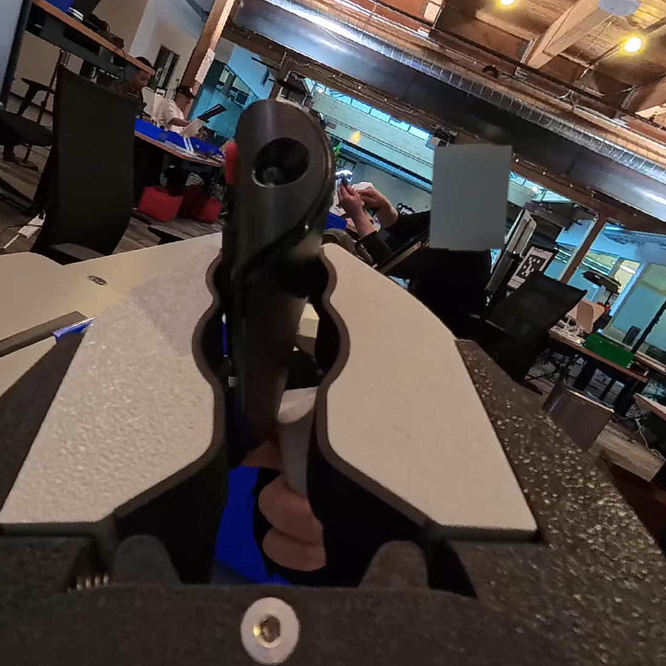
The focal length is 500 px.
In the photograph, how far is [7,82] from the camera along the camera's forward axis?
2.701 feet

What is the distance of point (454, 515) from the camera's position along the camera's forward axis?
7.0 centimetres

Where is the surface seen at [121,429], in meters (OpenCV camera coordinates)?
(-0.032, 0.014, 0.073)

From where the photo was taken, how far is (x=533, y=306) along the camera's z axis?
2.37 m

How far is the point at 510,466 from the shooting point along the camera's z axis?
7.7 centimetres

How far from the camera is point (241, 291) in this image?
4.24 inches

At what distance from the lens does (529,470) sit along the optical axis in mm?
77

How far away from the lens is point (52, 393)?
0.253 feet

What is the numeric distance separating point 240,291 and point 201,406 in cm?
3.6

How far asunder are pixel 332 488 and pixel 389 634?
23 mm

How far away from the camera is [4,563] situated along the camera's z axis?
0.06 m

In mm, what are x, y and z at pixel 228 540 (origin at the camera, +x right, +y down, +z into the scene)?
(-82, 150, 380)

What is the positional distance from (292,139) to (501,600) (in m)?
0.08

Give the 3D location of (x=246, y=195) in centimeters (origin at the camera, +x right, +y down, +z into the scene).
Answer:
(-1.8, -2.9, 9.7)

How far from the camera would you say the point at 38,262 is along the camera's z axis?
0.69 meters
